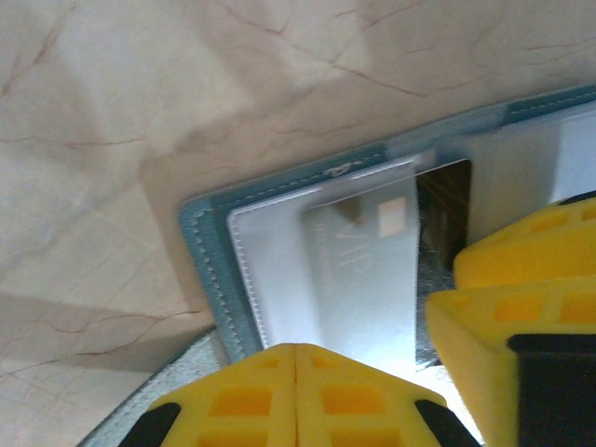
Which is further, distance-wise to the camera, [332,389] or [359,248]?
[359,248]

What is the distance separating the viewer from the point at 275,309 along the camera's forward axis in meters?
0.106

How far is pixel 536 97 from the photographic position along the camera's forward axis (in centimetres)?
11.6

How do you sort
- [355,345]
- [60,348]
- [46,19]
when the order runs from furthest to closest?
[355,345] → [60,348] → [46,19]

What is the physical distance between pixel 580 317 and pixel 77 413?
12.9cm

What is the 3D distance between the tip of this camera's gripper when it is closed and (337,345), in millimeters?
30

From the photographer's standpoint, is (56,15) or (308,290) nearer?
(56,15)

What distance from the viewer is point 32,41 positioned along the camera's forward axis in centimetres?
6.7

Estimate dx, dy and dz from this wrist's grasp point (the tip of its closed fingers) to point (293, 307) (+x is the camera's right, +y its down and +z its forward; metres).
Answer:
(0.000, -0.011, 0.015)

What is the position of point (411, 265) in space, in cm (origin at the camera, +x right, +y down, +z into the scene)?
(3.7, 1.3, 11.5)

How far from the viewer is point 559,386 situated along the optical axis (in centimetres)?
6.2

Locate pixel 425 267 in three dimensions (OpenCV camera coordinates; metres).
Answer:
(0.042, 0.014, 0.117)

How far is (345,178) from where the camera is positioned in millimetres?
97

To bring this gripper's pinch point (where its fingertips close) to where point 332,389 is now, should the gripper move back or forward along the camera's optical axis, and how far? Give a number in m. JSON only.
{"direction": "back", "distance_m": 0.024}

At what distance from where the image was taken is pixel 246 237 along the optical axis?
0.310ft

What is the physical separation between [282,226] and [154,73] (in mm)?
46

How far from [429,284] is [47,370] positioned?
0.376 feet

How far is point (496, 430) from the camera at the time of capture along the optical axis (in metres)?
0.074

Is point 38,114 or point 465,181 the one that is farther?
point 465,181

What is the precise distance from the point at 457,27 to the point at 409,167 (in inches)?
1.53

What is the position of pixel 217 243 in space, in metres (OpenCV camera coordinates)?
(-0.019, 0.005, 0.094)

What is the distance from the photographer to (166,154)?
8.4 centimetres

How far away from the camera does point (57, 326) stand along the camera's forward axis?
3.61 inches

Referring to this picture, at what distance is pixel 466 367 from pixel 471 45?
0.278 ft

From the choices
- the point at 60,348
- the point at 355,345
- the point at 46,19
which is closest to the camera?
the point at 46,19

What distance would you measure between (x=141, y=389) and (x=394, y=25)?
123 mm

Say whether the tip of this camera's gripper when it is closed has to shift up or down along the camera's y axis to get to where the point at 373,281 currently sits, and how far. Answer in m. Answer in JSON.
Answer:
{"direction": "up", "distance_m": 0.018}
